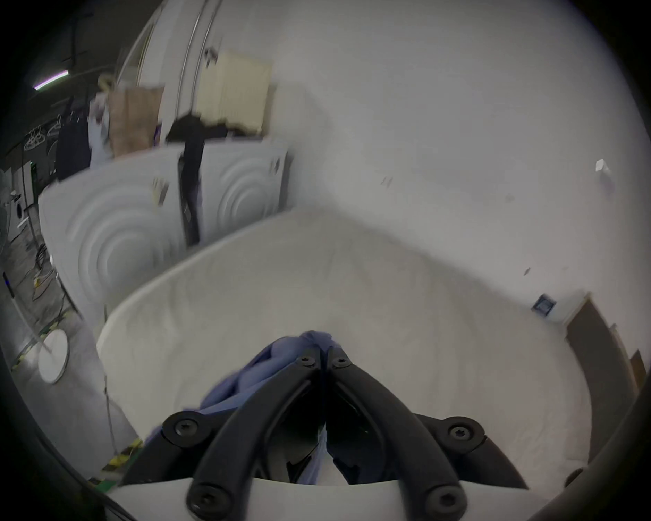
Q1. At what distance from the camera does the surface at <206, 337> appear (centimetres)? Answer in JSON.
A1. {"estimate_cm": 37.0}

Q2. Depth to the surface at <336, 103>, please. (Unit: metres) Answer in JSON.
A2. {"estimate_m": 0.885}

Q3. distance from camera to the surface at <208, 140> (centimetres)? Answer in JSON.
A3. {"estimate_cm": 63.4}

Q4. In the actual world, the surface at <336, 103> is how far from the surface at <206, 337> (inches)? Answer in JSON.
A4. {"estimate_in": 47.9}

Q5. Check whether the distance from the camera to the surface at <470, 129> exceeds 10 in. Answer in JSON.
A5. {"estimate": true}

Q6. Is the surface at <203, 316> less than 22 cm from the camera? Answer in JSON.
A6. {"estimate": false}

